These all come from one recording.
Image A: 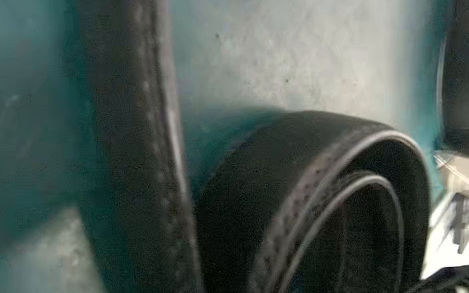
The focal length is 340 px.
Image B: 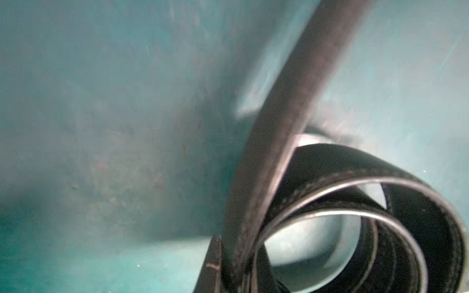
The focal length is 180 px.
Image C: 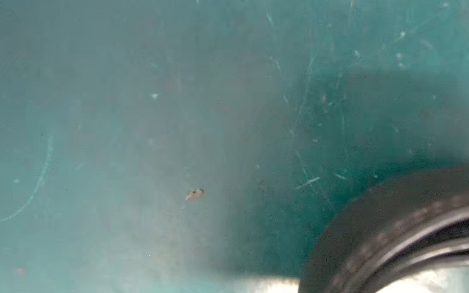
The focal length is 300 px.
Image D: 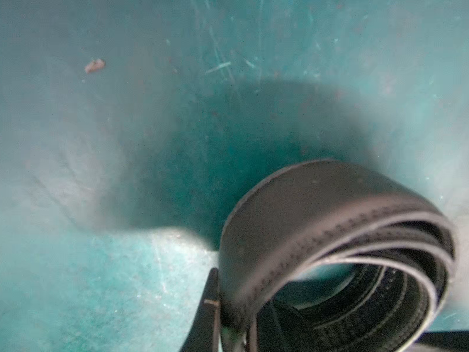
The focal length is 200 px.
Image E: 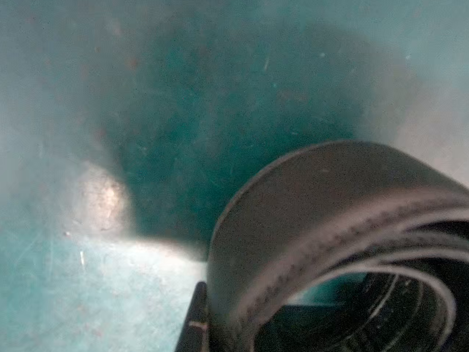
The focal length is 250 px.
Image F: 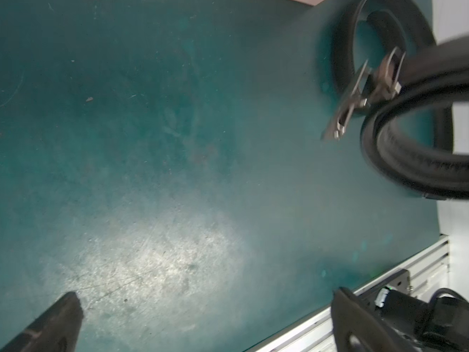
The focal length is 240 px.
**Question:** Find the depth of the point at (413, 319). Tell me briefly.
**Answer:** Estimated at 44.8 cm.

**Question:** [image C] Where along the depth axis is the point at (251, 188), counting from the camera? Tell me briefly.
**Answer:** 10.5 cm.

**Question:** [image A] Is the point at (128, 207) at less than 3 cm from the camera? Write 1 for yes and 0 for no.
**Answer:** 0

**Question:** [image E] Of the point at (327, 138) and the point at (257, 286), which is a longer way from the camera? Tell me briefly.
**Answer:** It's the point at (327, 138).

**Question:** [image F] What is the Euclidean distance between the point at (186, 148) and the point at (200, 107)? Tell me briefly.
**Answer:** Just about 4.9 cm.

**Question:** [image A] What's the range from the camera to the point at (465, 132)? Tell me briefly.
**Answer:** Approximately 25.5 cm.

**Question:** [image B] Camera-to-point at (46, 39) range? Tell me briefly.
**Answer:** Roughly 7.9 cm.

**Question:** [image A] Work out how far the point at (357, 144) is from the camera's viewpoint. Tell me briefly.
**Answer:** 10.1 cm, roughly.

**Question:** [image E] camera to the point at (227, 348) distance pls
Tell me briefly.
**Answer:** Approximately 7.0 cm.

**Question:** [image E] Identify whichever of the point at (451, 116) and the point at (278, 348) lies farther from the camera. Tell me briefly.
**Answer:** The point at (451, 116) is the more distant one.

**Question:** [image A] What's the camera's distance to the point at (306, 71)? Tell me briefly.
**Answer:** Approximately 12.5 cm.

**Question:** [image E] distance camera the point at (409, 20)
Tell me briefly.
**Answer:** It's about 7.5 cm away.

